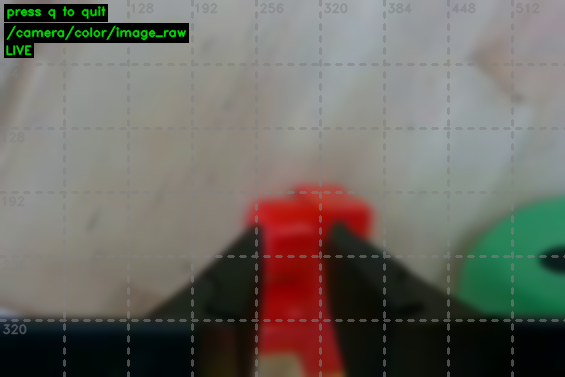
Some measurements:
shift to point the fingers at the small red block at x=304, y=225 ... Right by 0.004 m; up by 0.001 m.
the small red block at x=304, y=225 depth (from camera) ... 0.115 m.
